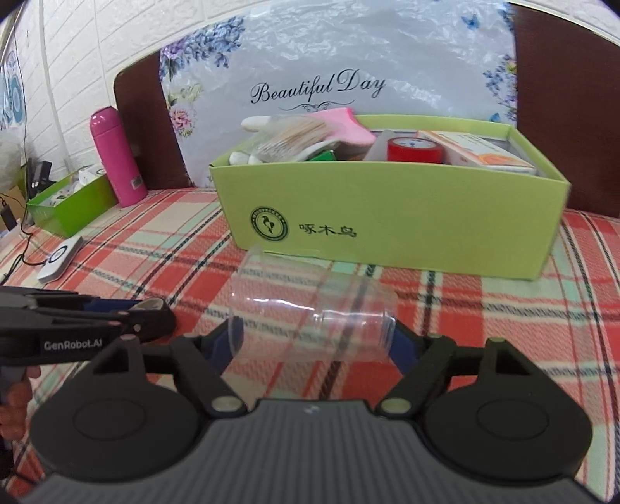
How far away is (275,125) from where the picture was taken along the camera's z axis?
28.3cm

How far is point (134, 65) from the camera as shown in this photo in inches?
14.23

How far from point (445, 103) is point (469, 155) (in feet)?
0.398

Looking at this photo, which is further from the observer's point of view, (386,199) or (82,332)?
(386,199)

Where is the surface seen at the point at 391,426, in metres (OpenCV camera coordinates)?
(0.017, 0.036, 0.050)

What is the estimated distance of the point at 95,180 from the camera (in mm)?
430

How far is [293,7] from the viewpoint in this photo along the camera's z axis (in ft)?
0.819

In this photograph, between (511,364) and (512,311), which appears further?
(512,311)

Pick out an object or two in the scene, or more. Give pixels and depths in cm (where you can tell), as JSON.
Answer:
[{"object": "clear plastic cup", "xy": [314, 310]}, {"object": "red tape roll", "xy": [411, 149], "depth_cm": 20.4}, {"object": "open light green box", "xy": [388, 217], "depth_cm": 19.9}]

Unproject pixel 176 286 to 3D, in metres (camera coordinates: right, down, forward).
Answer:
(-0.125, 0.033, 0.247)

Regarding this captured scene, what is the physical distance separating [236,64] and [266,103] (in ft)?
0.230

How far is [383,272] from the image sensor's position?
0.729ft

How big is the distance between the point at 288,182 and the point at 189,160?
1.011 ft

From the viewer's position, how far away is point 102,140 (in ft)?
1.276

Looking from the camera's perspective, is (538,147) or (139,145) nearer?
(538,147)

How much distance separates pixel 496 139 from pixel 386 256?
0.655 ft

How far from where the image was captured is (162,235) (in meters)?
0.330

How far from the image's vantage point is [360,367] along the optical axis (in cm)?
16.1
